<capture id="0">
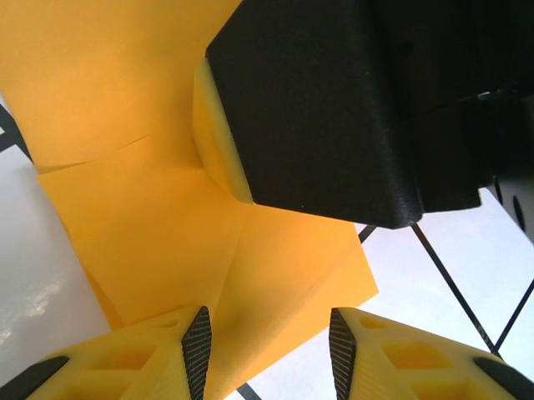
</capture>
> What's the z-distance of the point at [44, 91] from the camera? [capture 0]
3.7 inches
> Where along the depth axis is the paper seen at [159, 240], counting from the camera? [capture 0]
4.1 inches
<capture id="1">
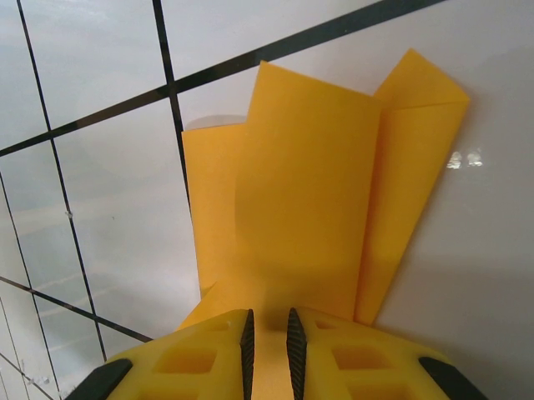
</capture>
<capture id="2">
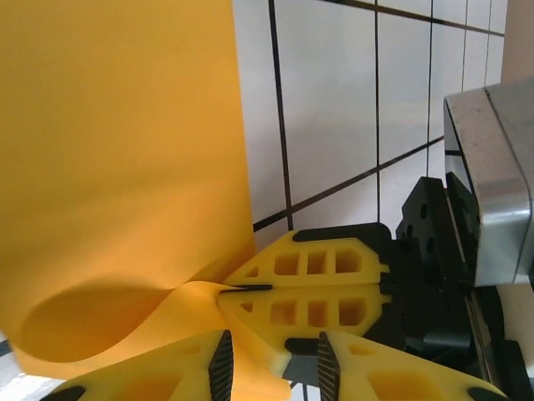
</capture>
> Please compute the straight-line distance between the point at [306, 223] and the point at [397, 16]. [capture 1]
1.8 inches
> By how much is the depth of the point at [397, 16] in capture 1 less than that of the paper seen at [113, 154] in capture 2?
2.1 inches
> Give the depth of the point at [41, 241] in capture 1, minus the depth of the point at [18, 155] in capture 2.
4.3 inches
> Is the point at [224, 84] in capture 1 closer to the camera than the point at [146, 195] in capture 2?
yes
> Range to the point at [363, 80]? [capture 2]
8.9 inches
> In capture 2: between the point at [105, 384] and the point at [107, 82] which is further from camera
the point at [107, 82]
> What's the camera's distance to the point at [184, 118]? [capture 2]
5.2 inches
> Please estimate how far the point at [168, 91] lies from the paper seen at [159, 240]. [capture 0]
1.9 inches
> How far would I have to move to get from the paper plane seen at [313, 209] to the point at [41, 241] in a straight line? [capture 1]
7.9 inches
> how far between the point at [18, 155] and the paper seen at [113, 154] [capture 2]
1.0 inches
